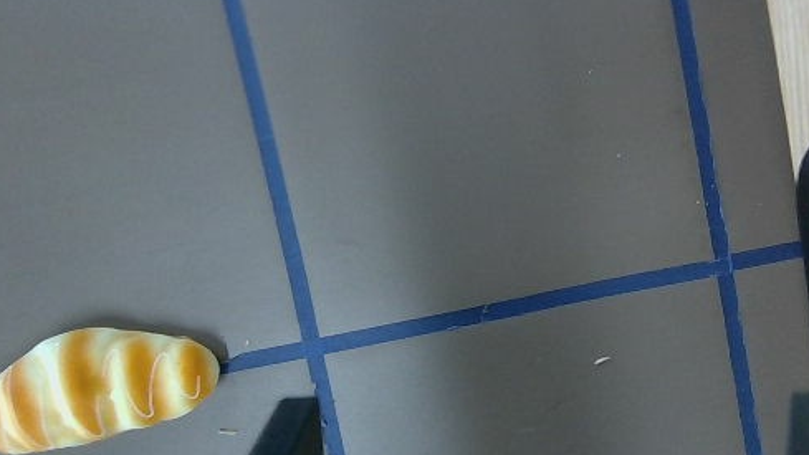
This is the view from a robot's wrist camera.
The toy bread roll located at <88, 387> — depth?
Along the camera's viewing axis, the toy bread roll located at <88, 387> is 396mm out.
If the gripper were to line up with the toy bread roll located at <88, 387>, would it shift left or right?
From the hand's current position, the toy bread roll located at <88, 387> is to the left.
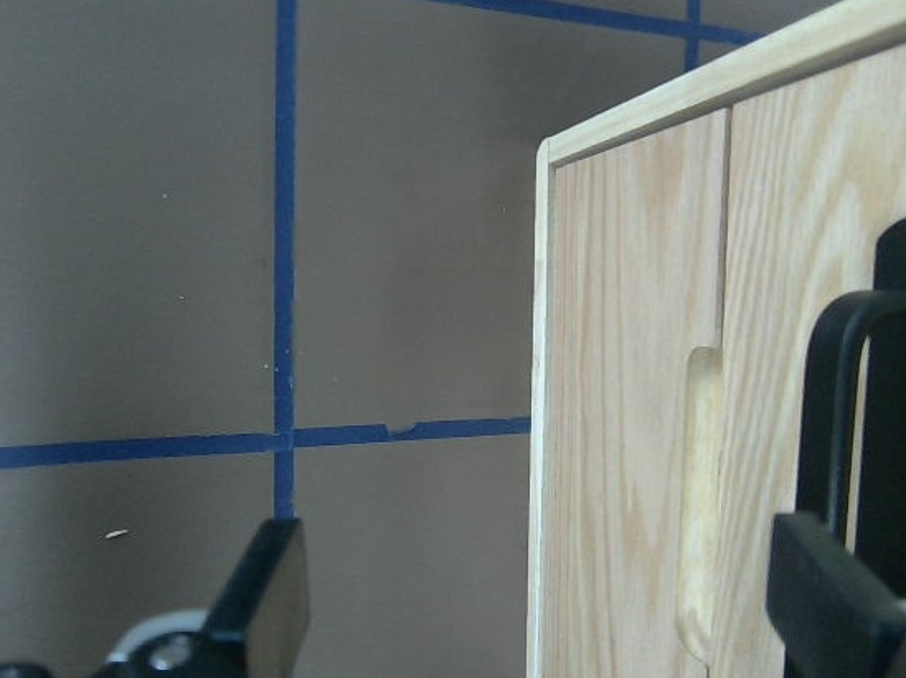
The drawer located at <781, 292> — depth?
Along the camera's viewing axis, the drawer located at <781, 292> is 249mm out.
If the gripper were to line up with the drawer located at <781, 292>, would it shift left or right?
From the hand's current position, the drawer located at <781, 292> is to the right.
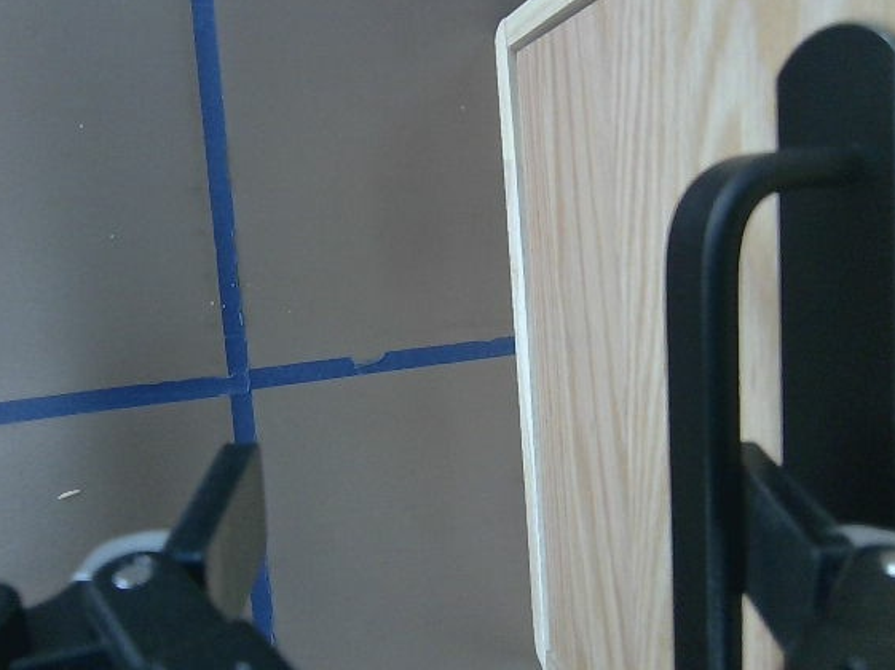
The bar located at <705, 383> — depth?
Along the camera's viewing axis, the bar located at <705, 383> is 132mm out.
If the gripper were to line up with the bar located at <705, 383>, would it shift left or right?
From the hand's current position, the bar located at <705, 383> is to the right.
